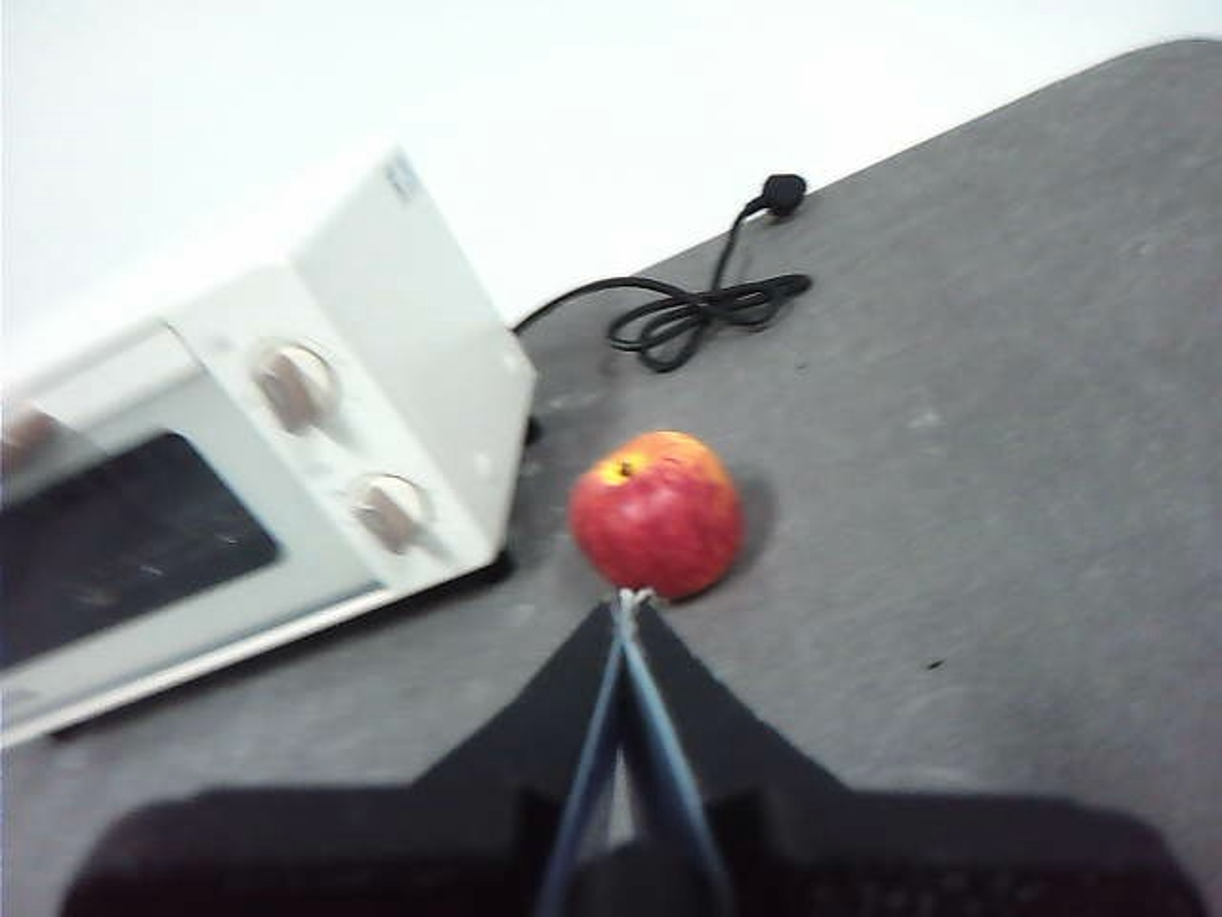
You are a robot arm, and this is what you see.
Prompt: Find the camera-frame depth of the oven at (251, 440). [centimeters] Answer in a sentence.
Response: The distance from the camera to the oven at (251, 440) is 39.8 cm.

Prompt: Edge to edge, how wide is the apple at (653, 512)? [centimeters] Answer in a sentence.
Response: From the image, the width of the apple at (653, 512) is estimated at 7.3 cm.

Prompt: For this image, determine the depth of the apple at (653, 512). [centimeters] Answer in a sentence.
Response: The apple at (653, 512) has a depth from the camera of 36.4 cm.

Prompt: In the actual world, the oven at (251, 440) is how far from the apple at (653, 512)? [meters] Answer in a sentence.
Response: The oven at (251, 440) and the apple at (653, 512) sit about 0.190 m from each other.

